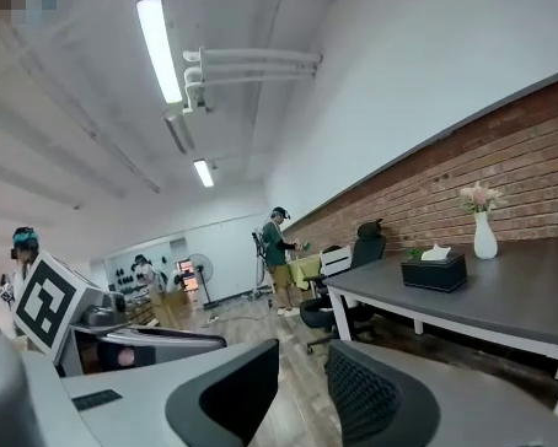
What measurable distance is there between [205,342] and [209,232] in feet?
16.092

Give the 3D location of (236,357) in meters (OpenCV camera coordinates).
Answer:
(-0.021, 0.061, 0.072)

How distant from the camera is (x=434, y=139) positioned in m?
0.860

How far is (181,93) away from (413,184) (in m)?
2.352

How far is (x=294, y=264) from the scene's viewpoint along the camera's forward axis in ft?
7.911

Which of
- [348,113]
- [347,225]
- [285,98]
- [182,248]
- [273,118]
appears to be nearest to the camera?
[348,113]

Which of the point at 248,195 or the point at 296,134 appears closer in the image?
the point at 296,134

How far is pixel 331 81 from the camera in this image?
158.2cm

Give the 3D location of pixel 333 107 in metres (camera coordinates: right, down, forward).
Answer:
(0.506, -1.165, 1.662)

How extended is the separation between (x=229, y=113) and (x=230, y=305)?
12.403ft

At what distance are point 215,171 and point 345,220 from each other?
3368 millimetres

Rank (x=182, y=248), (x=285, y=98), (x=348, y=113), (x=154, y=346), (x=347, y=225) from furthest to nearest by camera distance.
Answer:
(x=182, y=248) → (x=285, y=98) → (x=347, y=225) → (x=348, y=113) → (x=154, y=346)

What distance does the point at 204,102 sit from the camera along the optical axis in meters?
2.006

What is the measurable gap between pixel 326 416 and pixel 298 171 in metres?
2.911

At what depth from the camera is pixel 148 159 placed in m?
3.428

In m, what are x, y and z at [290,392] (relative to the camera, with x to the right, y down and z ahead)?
(0.048, 1.203, 1.004)

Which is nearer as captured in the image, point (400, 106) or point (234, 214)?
point (400, 106)

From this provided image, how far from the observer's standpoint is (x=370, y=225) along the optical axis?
4.748 feet

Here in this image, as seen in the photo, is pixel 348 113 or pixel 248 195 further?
pixel 248 195

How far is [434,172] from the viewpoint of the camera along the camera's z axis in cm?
96.5

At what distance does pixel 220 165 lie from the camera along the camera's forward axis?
409.4cm

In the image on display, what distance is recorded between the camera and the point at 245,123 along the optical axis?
118.30 inches

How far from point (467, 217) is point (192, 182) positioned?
545.7 centimetres
